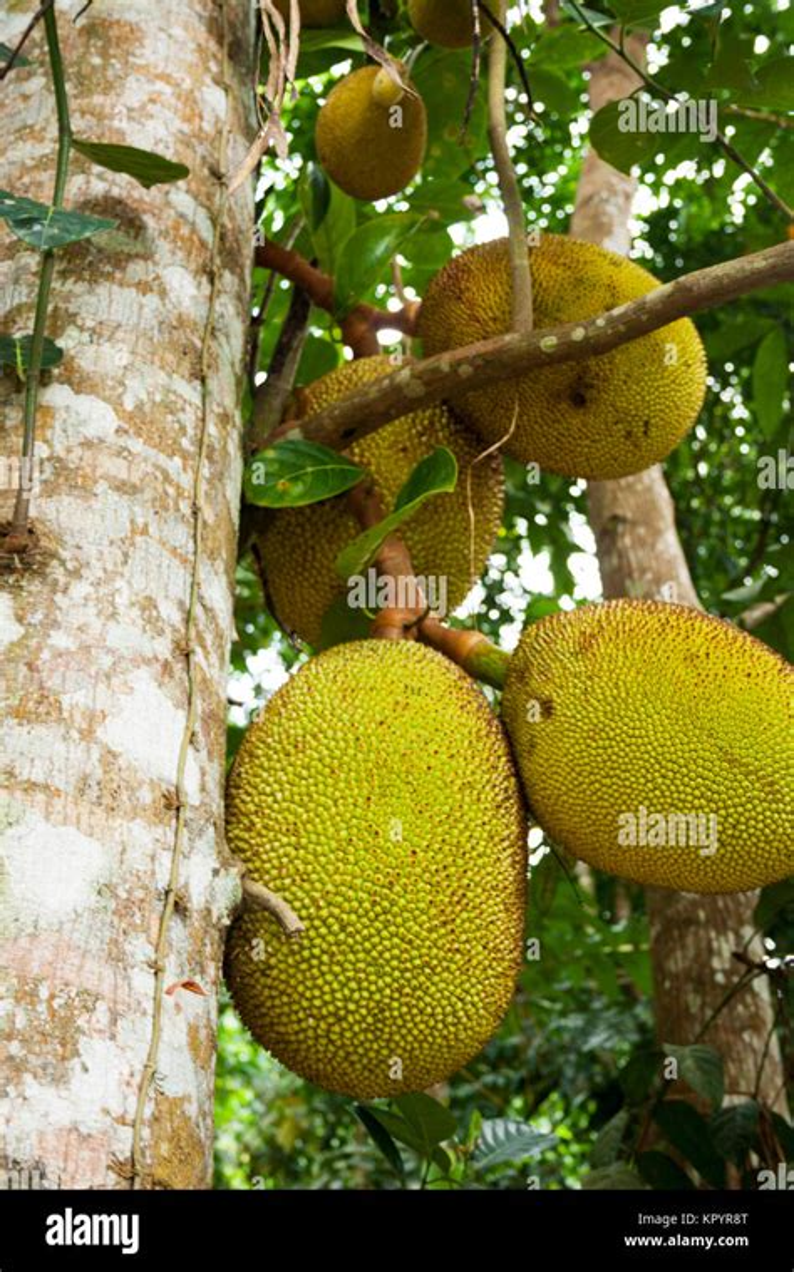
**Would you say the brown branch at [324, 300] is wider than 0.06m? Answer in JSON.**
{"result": false}

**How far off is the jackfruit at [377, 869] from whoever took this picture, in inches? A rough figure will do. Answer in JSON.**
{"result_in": 67}

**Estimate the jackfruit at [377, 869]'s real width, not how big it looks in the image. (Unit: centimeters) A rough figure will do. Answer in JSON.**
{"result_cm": 23}

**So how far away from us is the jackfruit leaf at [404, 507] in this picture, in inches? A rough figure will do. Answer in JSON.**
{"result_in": 74}

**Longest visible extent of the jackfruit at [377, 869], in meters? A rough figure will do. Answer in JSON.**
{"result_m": 0.38}

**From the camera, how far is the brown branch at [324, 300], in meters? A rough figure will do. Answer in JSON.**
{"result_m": 2.21}

